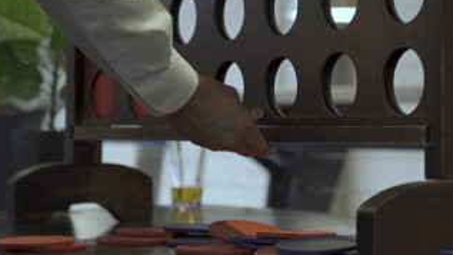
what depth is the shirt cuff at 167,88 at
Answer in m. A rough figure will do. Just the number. 2.0
